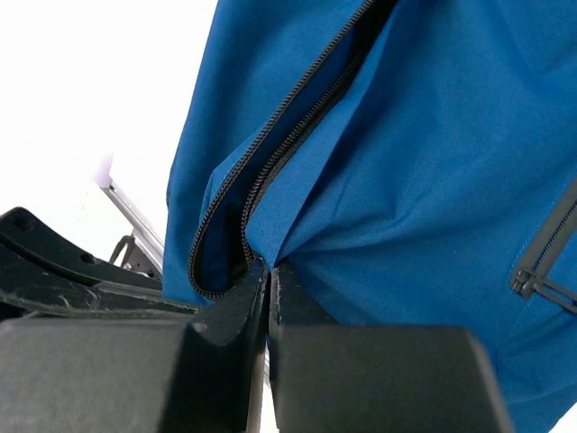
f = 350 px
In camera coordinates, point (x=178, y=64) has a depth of 0.537 meters.
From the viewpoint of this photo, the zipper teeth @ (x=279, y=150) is 0.149 meters away.
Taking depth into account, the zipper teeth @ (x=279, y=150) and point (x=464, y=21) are 0.138 meters apart.
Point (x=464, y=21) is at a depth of 0.190 meters.
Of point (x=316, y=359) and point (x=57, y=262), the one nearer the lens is point (x=316, y=359).
